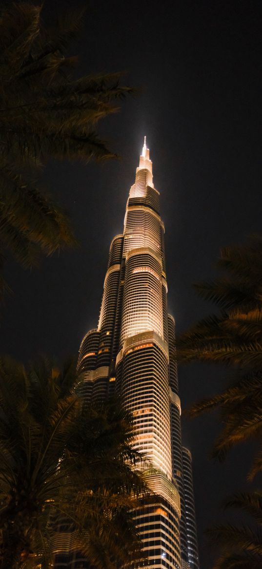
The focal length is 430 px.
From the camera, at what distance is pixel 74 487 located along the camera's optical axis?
15031 mm

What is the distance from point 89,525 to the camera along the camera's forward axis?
1562 centimetres

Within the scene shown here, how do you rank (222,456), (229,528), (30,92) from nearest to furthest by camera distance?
1. (30,92)
2. (222,456)
3. (229,528)

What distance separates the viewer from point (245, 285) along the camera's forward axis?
1230 cm

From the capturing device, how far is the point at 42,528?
53.7 ft

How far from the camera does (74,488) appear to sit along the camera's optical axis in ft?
49.4

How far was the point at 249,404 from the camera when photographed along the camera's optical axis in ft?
39.0

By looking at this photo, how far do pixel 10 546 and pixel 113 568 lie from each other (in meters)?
5.81

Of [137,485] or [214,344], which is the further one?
[137,485]

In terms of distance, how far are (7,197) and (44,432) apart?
25.5 feet

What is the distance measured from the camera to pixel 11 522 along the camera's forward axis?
12.9 m

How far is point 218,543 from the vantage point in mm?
15203

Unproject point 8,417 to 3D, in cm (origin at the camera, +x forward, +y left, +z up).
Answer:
(1481, 419, -455)

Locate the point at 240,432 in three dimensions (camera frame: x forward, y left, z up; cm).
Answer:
(1140, -289, -390)

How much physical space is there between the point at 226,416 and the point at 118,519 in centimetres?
646

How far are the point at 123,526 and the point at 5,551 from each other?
4.49 metres

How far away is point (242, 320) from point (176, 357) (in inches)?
83.2

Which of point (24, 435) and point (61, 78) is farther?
point (24, 435)

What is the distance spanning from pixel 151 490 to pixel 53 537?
9.38 meters

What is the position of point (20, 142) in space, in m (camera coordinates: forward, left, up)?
(10.52, 2.68, 3.43)

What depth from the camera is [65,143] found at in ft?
35.0

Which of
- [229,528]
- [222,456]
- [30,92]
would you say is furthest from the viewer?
[229,528]
